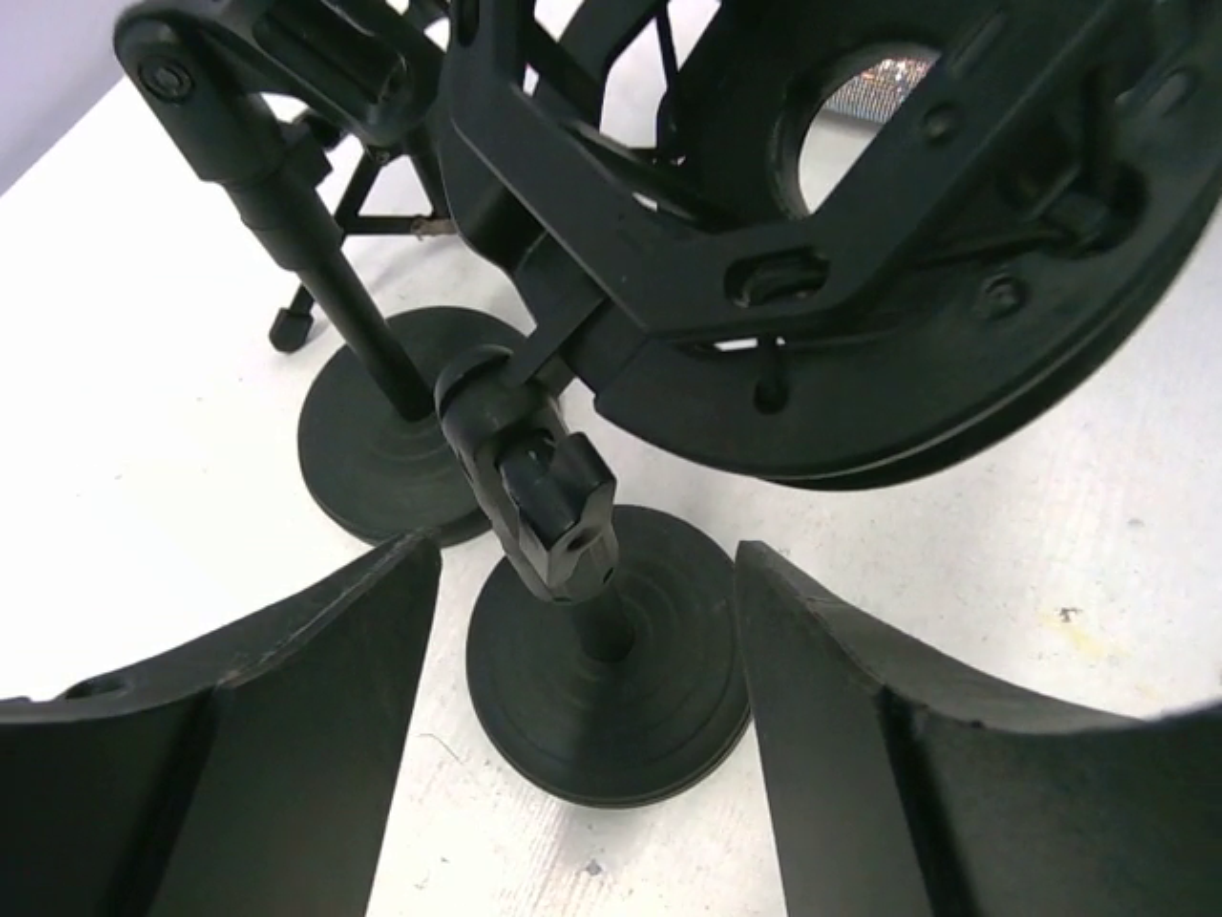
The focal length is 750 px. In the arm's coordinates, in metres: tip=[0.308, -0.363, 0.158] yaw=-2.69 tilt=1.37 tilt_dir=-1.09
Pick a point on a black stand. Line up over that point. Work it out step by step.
Black stand: at (608, 698)
Spot straight below the gripper: (581, 553)
Error right in the picture ≈ -0.012 m (measured in the arm's xy plane; from this camera angle, the point appears right of the landing spot)
Error up in the picture ≈ -0.003 m
Picture right, in the arm's axes = (cos(yaw), sin(yaw)) = (cos(-2.69), sin(-2.69)) = (-0.900, -0.436)
Picture up, in the arm's axes = (-sin(yaw), cos(yaw)) = (0.436, -0.900)
Move = error right × picture right + error up × picture up = -0.012 × (-0.900, -0.436) + (-0.003) × (0.436, -0.900) = (0.009, 0.008) m
New position = tip + move = (0.308, -0.363) + (0.009, 0.008) = (0.317, -0.355) m
Length of the move = √(0.009² + 0.008²) = 0.012 m
Lined up to begin with (within 0.02 m)? 0.012 < 0.02, so yes
